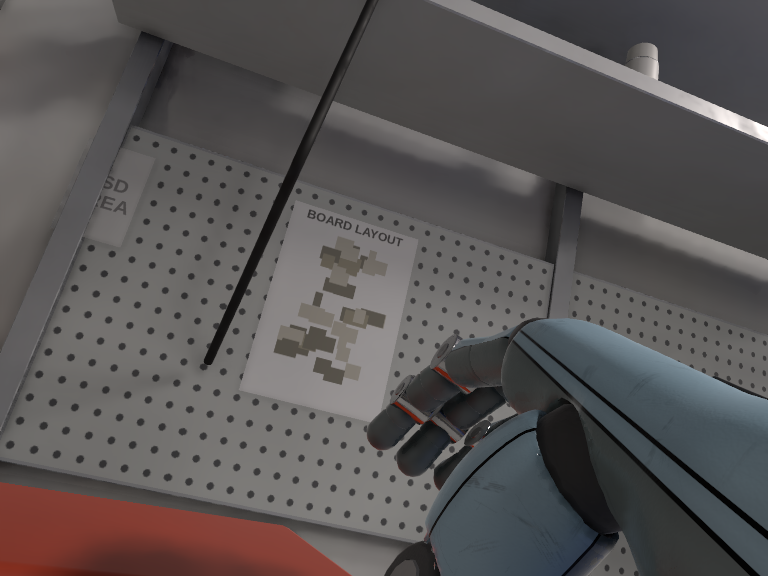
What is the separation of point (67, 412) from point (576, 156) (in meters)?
0.810

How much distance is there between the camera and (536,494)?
9.7cm

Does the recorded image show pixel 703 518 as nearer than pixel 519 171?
Yes

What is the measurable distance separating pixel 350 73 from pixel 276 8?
13.5 centimetres

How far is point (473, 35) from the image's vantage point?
0.657 metres

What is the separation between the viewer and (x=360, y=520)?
0.724 meters

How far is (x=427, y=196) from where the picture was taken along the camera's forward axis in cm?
90.9

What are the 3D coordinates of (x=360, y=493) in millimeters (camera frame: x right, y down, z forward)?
(-32, 283, 732)

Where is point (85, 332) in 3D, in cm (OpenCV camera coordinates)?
(-38.6, 5.8, 68.7)

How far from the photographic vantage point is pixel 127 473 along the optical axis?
2.177 ft

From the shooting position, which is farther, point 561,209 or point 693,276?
point 693,276

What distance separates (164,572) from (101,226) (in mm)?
628

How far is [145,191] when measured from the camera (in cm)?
74.7

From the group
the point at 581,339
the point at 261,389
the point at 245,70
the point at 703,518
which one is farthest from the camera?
the point at 245,70

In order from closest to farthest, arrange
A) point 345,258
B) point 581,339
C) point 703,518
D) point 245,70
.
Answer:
point 703,518 → point 581,339 → point 345,258 → point 245,70

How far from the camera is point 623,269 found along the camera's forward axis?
0.983 metres

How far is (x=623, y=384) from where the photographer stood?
9.4cm

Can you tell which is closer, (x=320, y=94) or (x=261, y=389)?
(x=261, y=389)

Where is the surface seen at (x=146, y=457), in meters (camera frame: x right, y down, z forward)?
(-0.301, 0.215, 0.673)

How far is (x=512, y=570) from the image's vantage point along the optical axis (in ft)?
0.318

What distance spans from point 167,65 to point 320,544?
0.758m

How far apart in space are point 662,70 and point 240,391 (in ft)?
3.180

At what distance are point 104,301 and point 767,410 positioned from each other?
75.7cm
